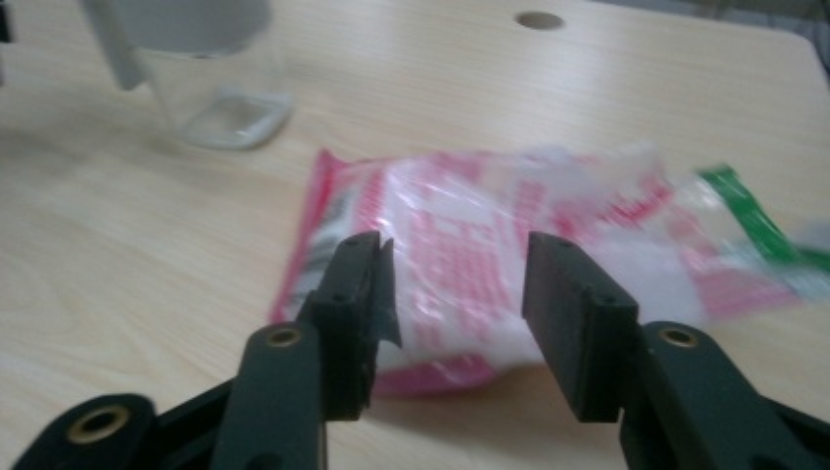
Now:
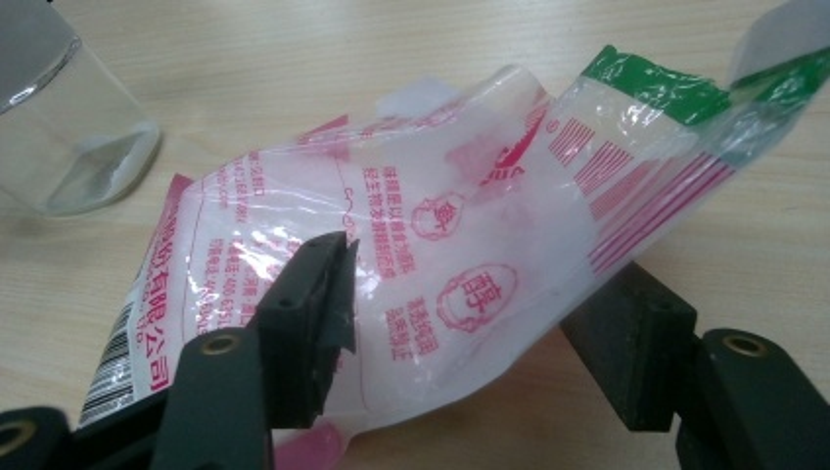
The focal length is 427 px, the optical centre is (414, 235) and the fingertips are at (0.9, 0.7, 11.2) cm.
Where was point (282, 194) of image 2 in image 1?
[457, 187]
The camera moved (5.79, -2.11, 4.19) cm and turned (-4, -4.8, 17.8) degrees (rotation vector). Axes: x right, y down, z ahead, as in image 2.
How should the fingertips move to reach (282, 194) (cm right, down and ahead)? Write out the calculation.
In image 1: (457, 187)
Lens distortion: small
With the camera's turn undone = (457, 187) rotated by (4, 4.8, -17.8) degrees = (472, 140)
Disparity in x = 472 − 282 = 190 px
Pixels from centre = 472 − 414 = 58 px
Depth = (focal length × move right − pixels from centre × move ahead) ÷ disparity = (427 × 5.79 − 58 × 4.19) ÷ 190 = (2472.33 − 243.02) ÷ 190 = 2229.31 ÷ 190 = 11.7 cm
Right of the camera = (x − centre x) × depth ÷ focal length = (282 − 414) × 11.7 ÷ 427 = -3.6 cm
Down from the camera = (y − centre y) × depth ÷ focal length = (194 − 235) × 11.7 ÷ 427 = -1.1 cm
From the fingertips = (right, down, depth) − fingertips = (-3.6, -1.1, 11.7) − (0.9, 0.7, 11.2) = (-4.5, -1.8, 0.5) cm
Between the fingers? maybe
